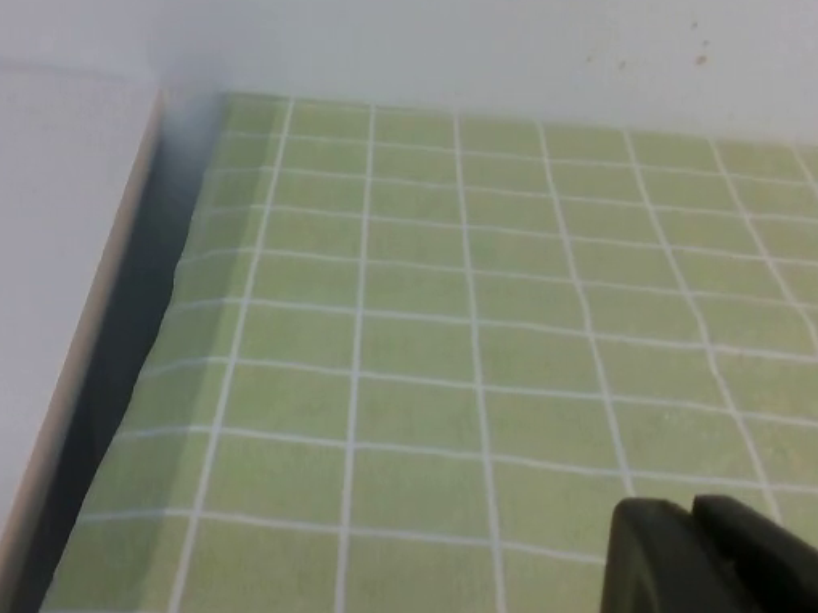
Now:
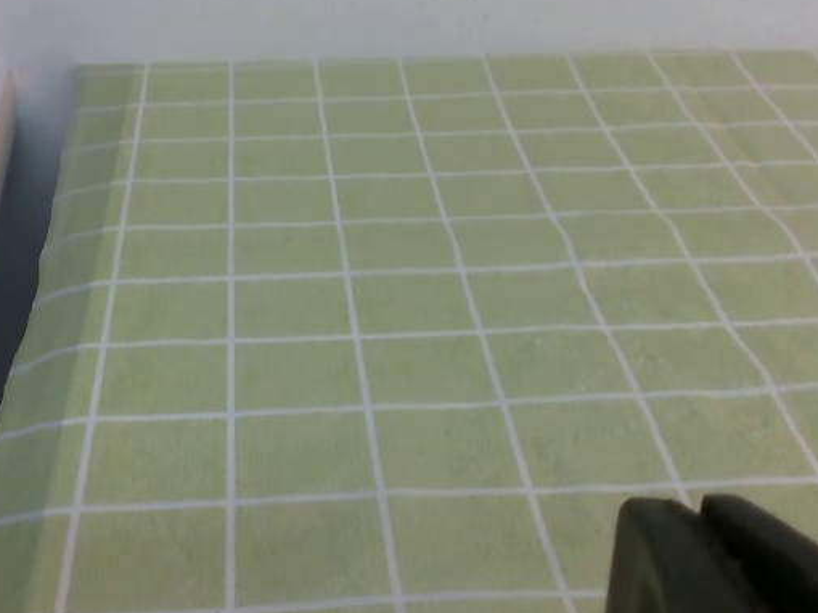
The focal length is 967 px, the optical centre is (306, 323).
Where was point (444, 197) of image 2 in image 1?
[576, 261]
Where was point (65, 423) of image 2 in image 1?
[190, 430]
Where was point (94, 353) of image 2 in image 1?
[222, 366]
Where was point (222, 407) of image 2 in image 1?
[342, 436]
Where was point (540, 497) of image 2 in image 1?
hidden
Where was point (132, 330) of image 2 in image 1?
[260, 349]
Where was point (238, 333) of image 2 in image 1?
[363, 367]
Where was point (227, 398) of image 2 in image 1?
[348, 428]
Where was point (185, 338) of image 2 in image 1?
[311, 364]
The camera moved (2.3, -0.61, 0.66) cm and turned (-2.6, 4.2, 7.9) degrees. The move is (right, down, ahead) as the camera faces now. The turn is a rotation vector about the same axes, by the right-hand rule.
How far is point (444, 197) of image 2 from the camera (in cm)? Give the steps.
Match in image 1: (576, 261)
Lens distortion: small
Corrected for the turn = (576, 261) rotated by (2.6, -4.2, -7.9) degrees = (488, 187)
Disparity in x = 488 - 444 = 44 px
Pixels from centre = 488 - 306 = 182 px
Depth = (focal length · move right - pixels from centre · move ahead) / disparity = (967 · 2.3 - 182 · 0.66) / 44 = (2224.1 - 120.12) / 44 = 2103.98 / 44 = 47.8 cm
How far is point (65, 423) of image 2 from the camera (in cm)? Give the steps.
Match in image 1: (190, 430)
Lens distortion: small
Corrected for the turn = (190, 430) rotated by (2.6, -4.2, -7.9) degrees = (131, 407)
Disparity in x = 131 - 65 = 66 px
Pixels from centre = 131 - 306 = -175 px
Depth = (focal length · move right - pixels from centre · move ahead) / disparity = (967 · 2.3 - (-175) · 0.66) / 66 = (2224.1 - (-115.5)) / 66 = 2339.6 / 66 = 35.4 cm
